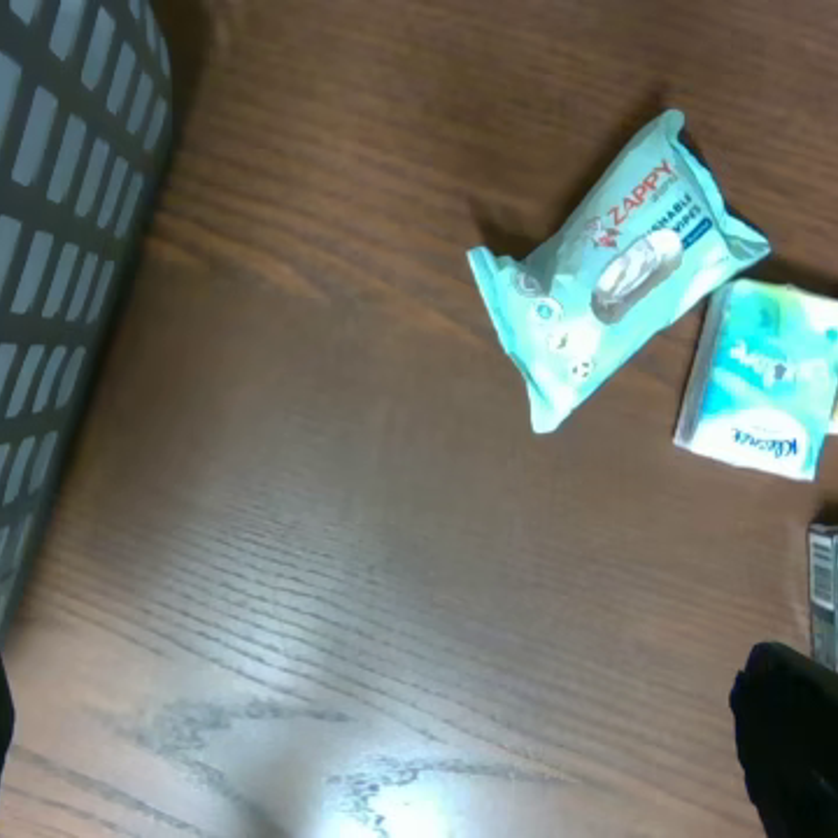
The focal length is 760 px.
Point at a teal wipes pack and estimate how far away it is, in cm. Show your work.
Location: (650, 245)
Opposite edges: (503, 347), (718, 192)
Size in pixels = √((718 − 503)² + (347 − 192)²) = 265 px
Actual size ≈ 10.4 cm
Depth = focal length × actual size ÷ size in pixels = 760 × 10.4 ÷ 265 = 29.8 cm
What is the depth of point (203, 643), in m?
0.355
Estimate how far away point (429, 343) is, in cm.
34.2
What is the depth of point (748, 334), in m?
0.302
